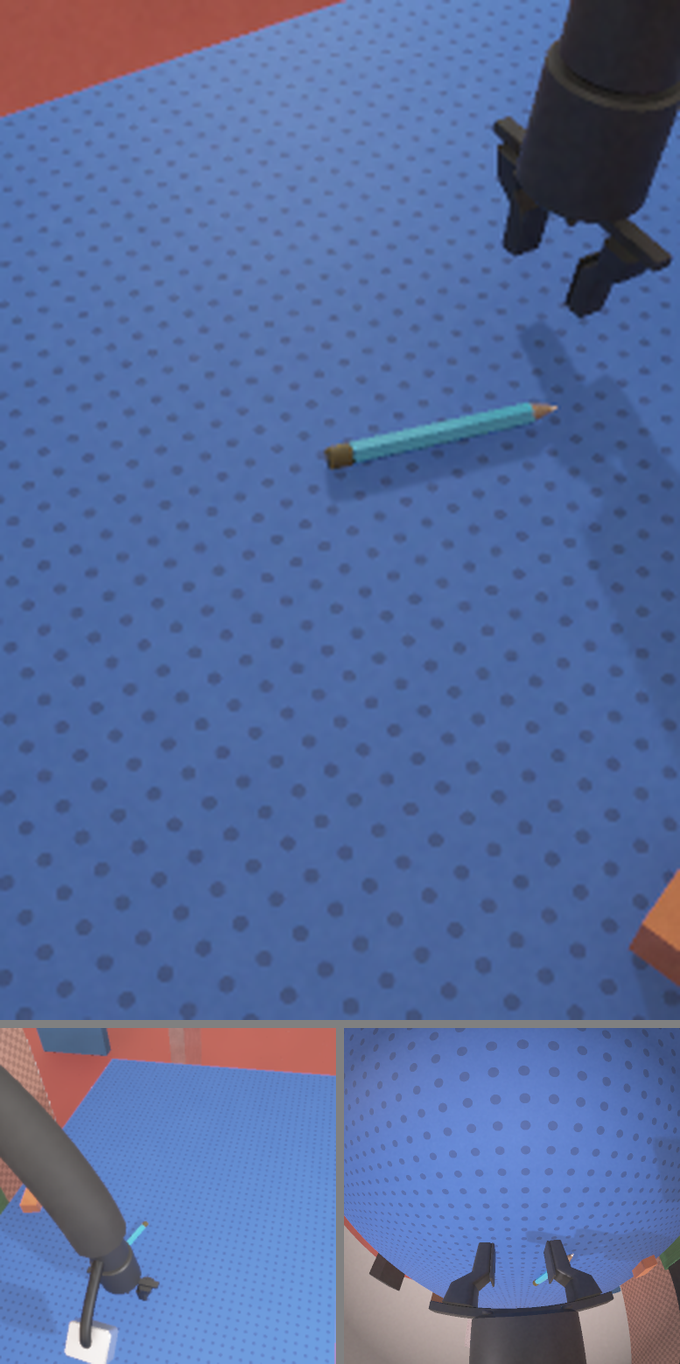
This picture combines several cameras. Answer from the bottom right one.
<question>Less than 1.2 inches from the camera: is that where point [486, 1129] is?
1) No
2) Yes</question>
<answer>1) No</answer>
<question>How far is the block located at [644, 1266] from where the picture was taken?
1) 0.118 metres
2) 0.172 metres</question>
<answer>2) 0.172 metres</answer>
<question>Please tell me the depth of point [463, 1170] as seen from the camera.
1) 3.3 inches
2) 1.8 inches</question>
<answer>1) 3.3 inches</answer>
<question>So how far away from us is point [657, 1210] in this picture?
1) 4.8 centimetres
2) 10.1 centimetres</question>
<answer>2) 10.1 centimetres</answer>
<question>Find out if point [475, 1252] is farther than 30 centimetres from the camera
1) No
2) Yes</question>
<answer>1) No</answer>
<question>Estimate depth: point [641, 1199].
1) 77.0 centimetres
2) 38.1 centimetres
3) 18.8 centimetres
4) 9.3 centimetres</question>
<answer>4) 9.3 centimetres</answer>
